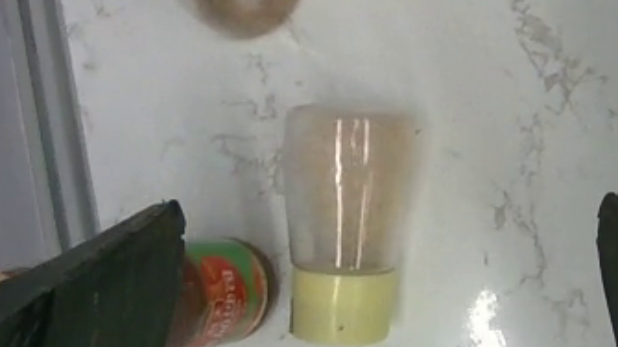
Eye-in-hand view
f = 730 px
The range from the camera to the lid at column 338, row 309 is 324 mm.
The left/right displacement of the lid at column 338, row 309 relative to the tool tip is 24 mm to the left.
